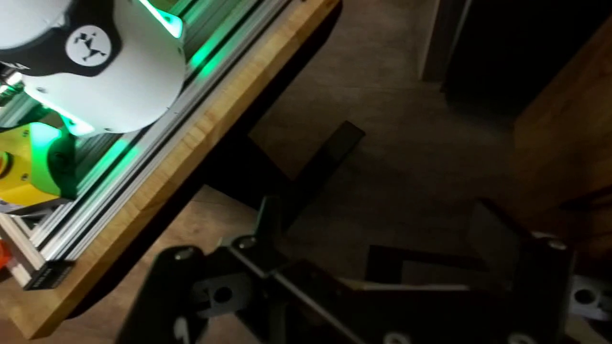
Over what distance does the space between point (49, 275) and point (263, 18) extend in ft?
1.285

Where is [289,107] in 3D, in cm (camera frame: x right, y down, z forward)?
(-6.8, -23.5, 124.5)

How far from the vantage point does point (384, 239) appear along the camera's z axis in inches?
42.04

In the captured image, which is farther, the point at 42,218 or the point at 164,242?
the point at 164,242

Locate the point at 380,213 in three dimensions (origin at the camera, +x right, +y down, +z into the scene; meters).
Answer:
(0.225, 0.126, 1.091)

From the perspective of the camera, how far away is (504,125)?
1101 millimetres

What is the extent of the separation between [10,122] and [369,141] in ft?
3.032

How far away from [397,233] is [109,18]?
0.935 meters

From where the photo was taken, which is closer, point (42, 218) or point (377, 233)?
point (42, 218)

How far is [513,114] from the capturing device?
109.9 centimetres

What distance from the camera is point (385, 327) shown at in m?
0.072

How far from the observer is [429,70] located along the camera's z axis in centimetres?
110.5

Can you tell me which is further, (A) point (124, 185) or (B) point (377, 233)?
(B) point (377, 233)

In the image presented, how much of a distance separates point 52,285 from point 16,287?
0.059 metres

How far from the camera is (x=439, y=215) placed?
1.060 metres

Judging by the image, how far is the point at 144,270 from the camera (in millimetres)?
1171

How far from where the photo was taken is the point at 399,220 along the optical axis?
3.530ft

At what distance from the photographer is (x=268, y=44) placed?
1.461 ft

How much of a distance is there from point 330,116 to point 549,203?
0.680 meters

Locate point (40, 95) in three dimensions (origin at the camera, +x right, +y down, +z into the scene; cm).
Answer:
(-25.9, -7.5, 34.0)

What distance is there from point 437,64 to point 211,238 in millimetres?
901
